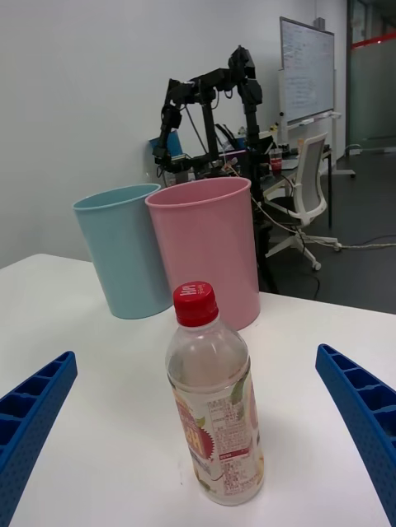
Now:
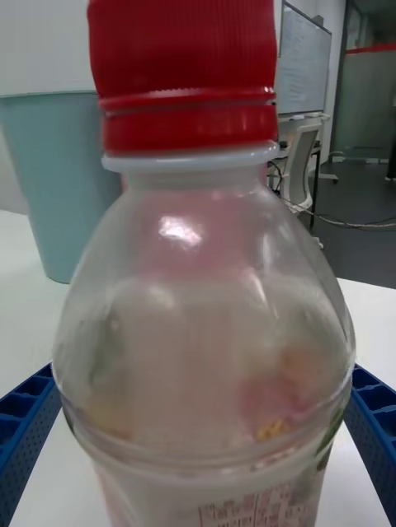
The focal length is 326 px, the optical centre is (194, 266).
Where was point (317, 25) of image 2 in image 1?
[317, 30]
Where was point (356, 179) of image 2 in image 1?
[374, 171]
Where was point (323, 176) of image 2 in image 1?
[340, 172]
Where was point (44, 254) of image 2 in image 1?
[110, 300]
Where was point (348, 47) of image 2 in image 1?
[354, 40]
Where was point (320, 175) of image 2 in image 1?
[336, 172]
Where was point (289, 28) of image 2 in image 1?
[289, 40]
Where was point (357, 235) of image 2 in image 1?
[376, 231]
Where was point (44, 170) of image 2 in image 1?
[110, 250]
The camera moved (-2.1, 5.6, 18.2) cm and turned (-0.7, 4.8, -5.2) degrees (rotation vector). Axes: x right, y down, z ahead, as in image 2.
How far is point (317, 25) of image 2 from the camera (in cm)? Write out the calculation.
Same point in image 1: (317, 30)
Lens distortion: too large to triangulate
Estimated depth: about 346.1 cm
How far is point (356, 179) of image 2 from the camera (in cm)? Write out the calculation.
Same point in image 1: (374, 171)
Lens distortion: small
Corrected for the turn = (374, 171) rotated by (0.7, -4.8, 5.2) degrees = (348, 186)
Shift in x = 348 - 356 = -8 px, too small to triangulate
Estimated depth: about 464.0 cm
